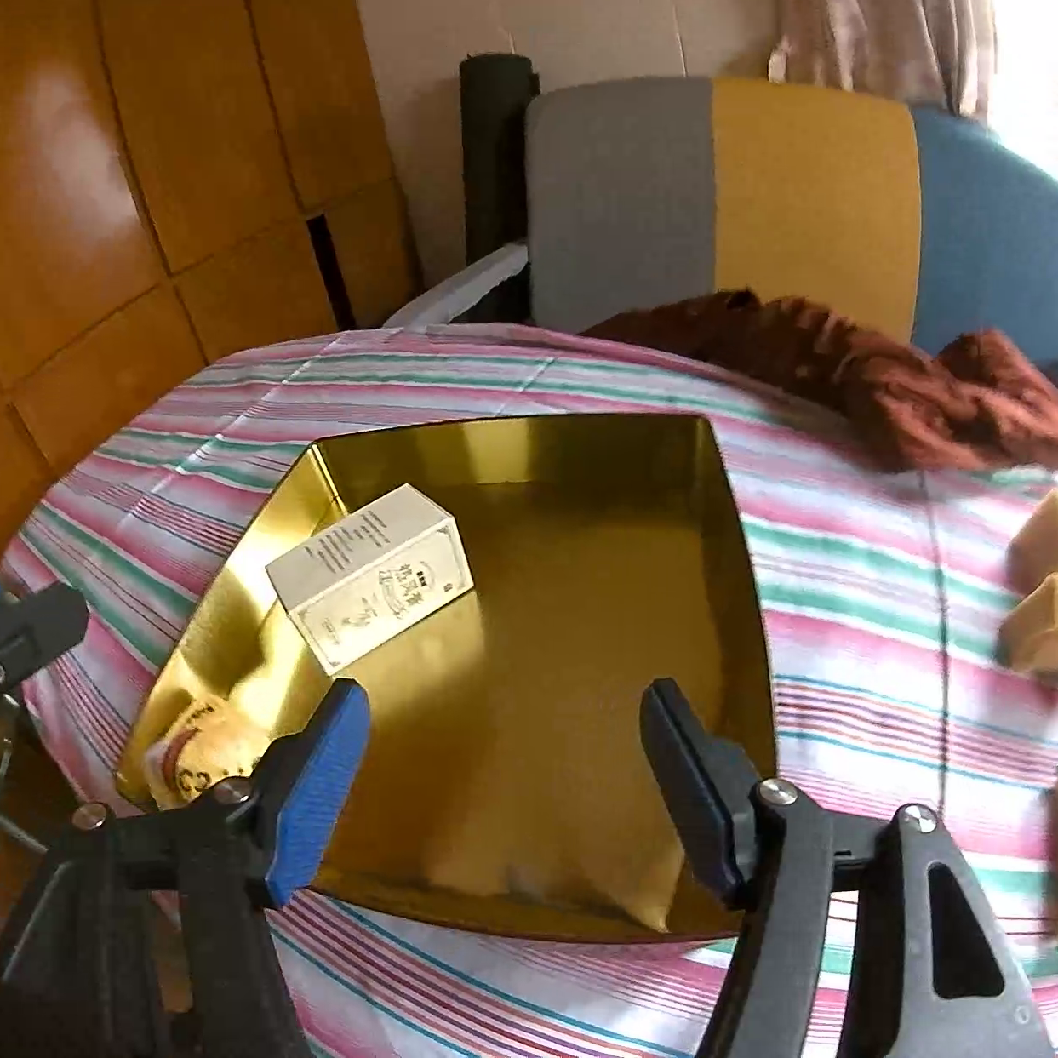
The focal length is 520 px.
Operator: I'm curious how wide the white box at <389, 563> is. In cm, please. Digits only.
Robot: 6.9
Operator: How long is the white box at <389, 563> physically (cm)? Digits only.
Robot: 9.7
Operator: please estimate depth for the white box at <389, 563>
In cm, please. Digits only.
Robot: 25.8
